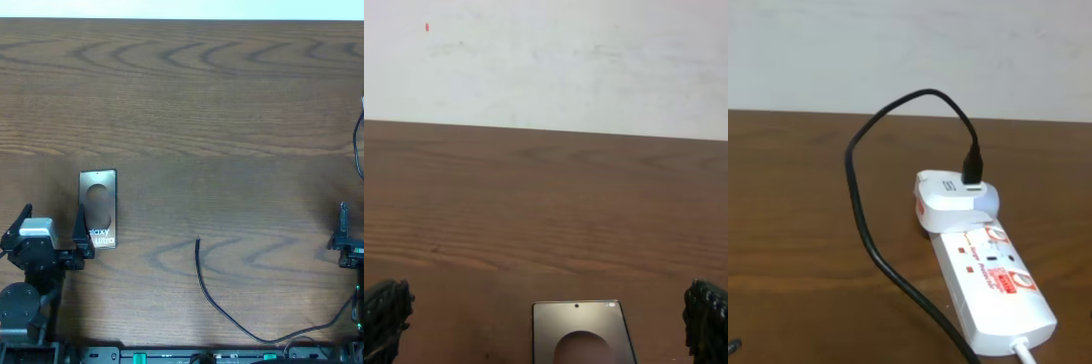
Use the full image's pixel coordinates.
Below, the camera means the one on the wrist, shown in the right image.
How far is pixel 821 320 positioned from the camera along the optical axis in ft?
0.966

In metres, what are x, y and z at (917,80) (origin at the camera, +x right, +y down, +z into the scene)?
(0.010, -0.150, 0.612)

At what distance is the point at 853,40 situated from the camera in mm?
563

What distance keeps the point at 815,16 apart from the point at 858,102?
5.29 inches

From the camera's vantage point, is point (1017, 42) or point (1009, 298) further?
point (1017, 42)

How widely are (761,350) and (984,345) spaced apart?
14.9 centimetres

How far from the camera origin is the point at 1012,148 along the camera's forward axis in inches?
22.99

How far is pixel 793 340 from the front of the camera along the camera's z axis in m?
0.277

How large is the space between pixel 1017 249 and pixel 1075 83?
1.255 ft

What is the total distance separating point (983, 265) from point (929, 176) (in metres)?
0.096

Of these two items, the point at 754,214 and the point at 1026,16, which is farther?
the point at 1026,16

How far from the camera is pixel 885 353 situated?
0.916ft

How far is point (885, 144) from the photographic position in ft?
1.787

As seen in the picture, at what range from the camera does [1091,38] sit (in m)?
0.628

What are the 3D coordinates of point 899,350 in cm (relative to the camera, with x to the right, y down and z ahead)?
(-0.8, 11.4, 28.2)

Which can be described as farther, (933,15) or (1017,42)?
(1017,42)

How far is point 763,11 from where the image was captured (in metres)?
0.522

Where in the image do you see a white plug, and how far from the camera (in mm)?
(949, 197), 351 mm
